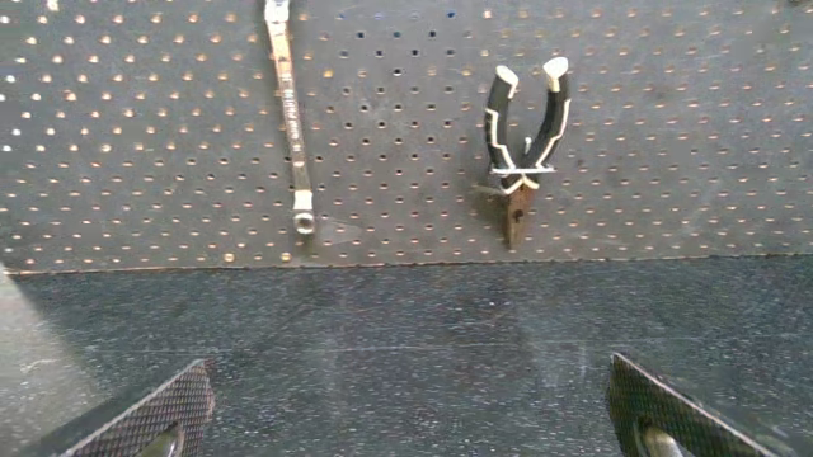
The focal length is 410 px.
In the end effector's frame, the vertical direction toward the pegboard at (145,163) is down.
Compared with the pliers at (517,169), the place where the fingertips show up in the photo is lower.
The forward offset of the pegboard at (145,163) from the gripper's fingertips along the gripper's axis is 0.237 m.
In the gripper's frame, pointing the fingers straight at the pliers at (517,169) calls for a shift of 0.075 m to the right and 0.024 m down.
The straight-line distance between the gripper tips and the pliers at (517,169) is 0.245 m.
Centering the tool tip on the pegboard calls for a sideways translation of 0.221 m to the left.
